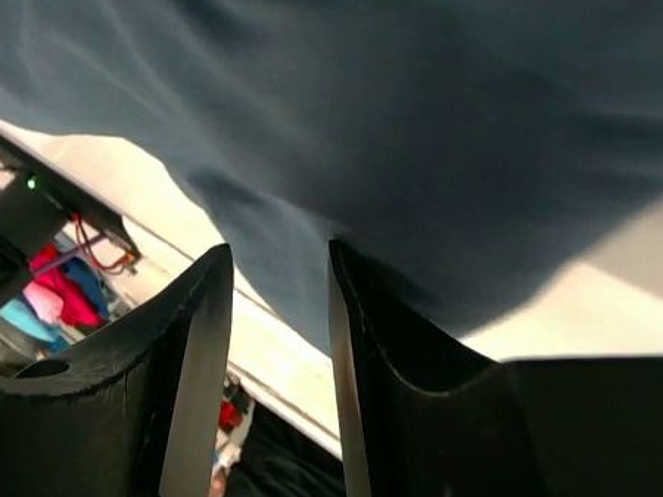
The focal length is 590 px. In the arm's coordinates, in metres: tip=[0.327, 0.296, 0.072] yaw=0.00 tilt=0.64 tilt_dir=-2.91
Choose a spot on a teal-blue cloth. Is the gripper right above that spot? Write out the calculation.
Teal-blue cloth: pixel (436, 43)
Going straight down, the gripper lands at: (300, 226)
Gap right in the picture ≈ 0.021 m
Gap up in the picture ≈ 0.070 m
Picture right, in the arm's axes = (cos(yaw), sin(yaw)) = (cos(0.00), sin(0.00)) = (1.000, 0.000)
Picture up, in the arm's axes = (-sin(yaw), cos(yaw)) = (0.000, 1.000)
Move = gap right · picture right + gap up · picture up = 0.021 · (1.000, 0.000) + 0.070 · (0.000, 1.000) = (0.021, 0.070) m
Target = tip + move = (0.327, 0.296) + (0.021, 0.070) = (0.348, 0.366) m
Length of the move = √(0.021² + 0.070²) = 0.073 m
Lined up (within 0.02 m)? 0.073 ≥ 0.02, so no
